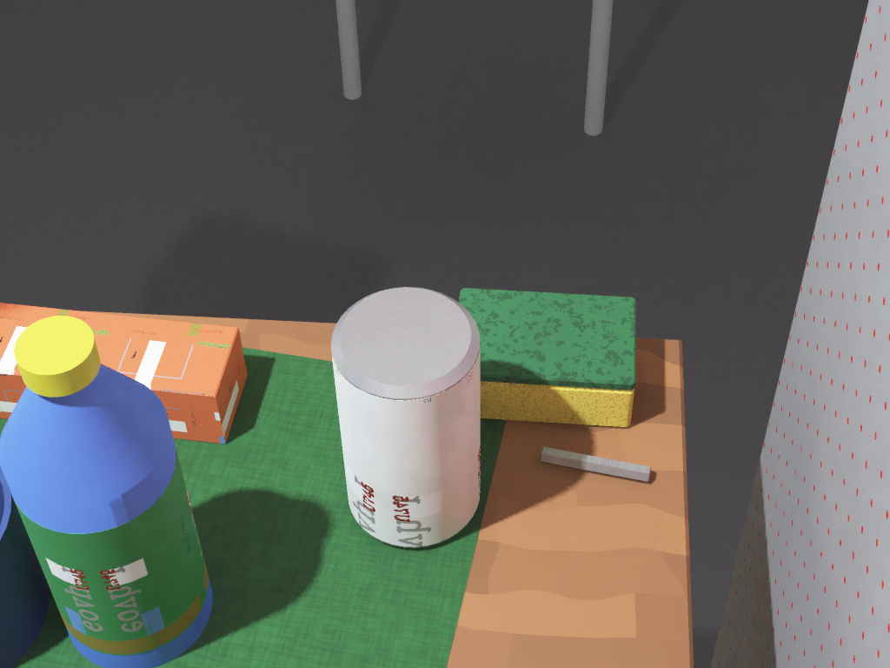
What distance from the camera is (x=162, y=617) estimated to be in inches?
25.54

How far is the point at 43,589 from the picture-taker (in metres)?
0.69

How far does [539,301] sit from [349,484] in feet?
0.49

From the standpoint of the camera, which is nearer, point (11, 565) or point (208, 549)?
point (11, 565)

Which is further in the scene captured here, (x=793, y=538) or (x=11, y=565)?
(x=793, y=538)

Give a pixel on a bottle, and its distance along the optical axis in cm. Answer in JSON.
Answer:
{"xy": [103, 501], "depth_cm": 57.5}

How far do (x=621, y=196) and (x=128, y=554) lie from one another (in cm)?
158.4

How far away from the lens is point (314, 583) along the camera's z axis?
0.70 metres

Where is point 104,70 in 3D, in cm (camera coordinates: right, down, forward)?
(-54.3, -41.9, 232.9)

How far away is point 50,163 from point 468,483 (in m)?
1.64

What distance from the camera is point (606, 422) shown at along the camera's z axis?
2.483ft

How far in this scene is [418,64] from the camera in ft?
7.63

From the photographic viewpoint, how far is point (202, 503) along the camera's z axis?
0.73 meters

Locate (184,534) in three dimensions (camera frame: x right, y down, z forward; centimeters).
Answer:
(-11.3, 8.7, 63.3)

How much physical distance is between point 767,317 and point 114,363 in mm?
1349

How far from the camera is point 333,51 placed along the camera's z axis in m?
2.35

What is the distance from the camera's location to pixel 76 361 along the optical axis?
54.8 centimetres

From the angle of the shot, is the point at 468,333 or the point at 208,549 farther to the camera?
the point at 208,549
